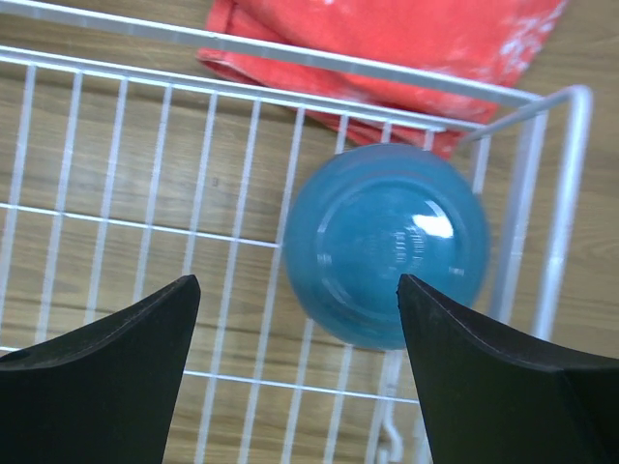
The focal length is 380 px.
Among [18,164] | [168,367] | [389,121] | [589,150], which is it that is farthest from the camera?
[589,150]

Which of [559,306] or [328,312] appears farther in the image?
[559,306]

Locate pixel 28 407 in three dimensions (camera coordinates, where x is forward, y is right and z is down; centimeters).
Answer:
(6.1, -4.6, 2.8)

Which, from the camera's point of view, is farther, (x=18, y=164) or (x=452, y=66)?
(x=18, y=164)

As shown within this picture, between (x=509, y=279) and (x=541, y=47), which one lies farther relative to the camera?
(x=541, y=47)

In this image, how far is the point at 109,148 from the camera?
264 mm

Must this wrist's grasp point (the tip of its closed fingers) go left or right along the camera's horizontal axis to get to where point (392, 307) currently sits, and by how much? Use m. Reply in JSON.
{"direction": "right", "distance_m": 0.044}

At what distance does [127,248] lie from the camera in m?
0.268

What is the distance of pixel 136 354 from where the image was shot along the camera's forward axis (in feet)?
0.318

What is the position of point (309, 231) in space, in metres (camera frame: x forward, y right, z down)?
(0.184, -0.001, -0.001)

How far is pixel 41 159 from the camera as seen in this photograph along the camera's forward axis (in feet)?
0.861

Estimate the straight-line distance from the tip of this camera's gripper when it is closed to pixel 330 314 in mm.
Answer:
46

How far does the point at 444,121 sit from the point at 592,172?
149 millimetres

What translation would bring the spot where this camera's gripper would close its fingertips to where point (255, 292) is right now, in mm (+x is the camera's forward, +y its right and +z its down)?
(124, -34, 22)

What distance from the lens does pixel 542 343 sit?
79 mm

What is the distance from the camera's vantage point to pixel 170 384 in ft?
0.390

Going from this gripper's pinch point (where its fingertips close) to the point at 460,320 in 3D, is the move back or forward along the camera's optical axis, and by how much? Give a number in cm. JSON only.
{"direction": "back", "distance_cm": 5.4}

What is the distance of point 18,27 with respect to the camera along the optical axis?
0.258 meters

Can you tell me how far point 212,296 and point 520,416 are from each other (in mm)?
236

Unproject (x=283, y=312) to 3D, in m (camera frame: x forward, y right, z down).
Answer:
(0.275, -0.020, 0.057)

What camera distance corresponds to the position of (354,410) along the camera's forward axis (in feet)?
0.917

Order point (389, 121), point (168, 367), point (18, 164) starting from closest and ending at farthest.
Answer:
point (168, 367)
point (389, 121)
point (18, 164)

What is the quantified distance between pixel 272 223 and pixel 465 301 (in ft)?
0.459

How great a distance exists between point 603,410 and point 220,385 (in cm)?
26.5

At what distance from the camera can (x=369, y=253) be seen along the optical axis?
0.178 meters

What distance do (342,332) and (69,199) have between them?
213mm
